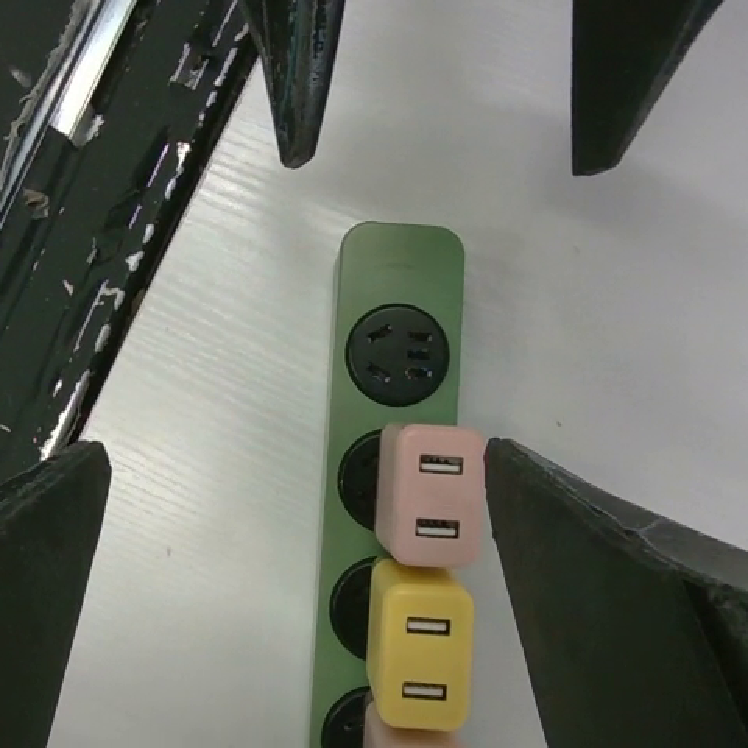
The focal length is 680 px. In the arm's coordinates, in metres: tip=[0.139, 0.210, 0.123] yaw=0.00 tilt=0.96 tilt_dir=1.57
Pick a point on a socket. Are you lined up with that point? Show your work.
Socket: at (396, 351)
Going straight down, the gripper lands at: (295, 440)
Gap right in the picture: about 0.036 m
Gap up in the picture: about 0.032 m
Picture right, in the arm's axes = (cos(yaw), sin(yaw)) = (cos(0.00), sin(0.00)) = (1.000, 0.000)
Picture up, in the arm's axes = (-sin(yaw), cos(yaw)) = (0.000, 1.000)
Move = gap right * picture right + gap up * picture up = 0.036 * (1.000, 0.000) + 0.032 * (0.000, 1.000) = (0.036, 0.032) m
Target = tip + move = (0.139, 0.210) + (0.036, 0.032) = (0.175, 0.242) m
Length of the move = sqrt(0.036^2 + 0.032^2) = 0.048 m
Lined up (within 0.02 m)? 0.048 >= 0.02, so no
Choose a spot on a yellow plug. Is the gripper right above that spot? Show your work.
Yellow plug: at (419, 630)
Going straight down, the gripper lands at: (295, 440)
Gap right in the picture: about 0.035 m
Gap up in the picture: about -0.052 m
Picture right, in the arm's axes = (cos(yaw), sin(yaw)) = (cos(0.00), sin(0.00)) = (1.000, 0.000)
Picture up, in the arm's axes = (-sin(yaw), cos(yaw)) = (0.000, 1.000)
Move = gap right * picture right + gap up * picture up = 0.035 * (1.000, 0.000) + (-0.052) * (0.000, 1.000) = (0.035, -0.052) m
Target = tip + move = (0.139, 0.210) + (0.035, -0.052) = (0.174, 0.158) m
Length of the move = sqrt(0.035^2 + (-0.052)^2) = 0.063 m
Lined up (within 0.02 m)? 0.063 >= 0.02, so no
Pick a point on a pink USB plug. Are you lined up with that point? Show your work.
Pink USB plug: at (432, 455)
Going straight down, the gripper lands at: (295, 440)
Gap right in the picture: about 0.039 m
Gap up in the picture: about -0.003 m
Picture right, in the arm's axes = (cos(yaw), sin(yaw)) = (cos(0.00), sin(0.00)) = (1.000, 0.000)
Picture up, in the arm's axes = (-sin(yaw), cos(yaw)) = (0.000, 1.000)
Move = gap right * picture right + gap up * picture up = 0.039 * (1.000, 0.000) + (-0.003) * (0.000, 1.000) = (0.039, -0.003) m
Target = tip + move = (0.139, 0.210) + (0.039, -0.003) = (0.178, 0.207) m
Length of the move = sqrt(0.039^2 + (-0.003)^2) = 0.039 m
Lined up (within 0.02 m)? 0.039 >= 0.02, so no
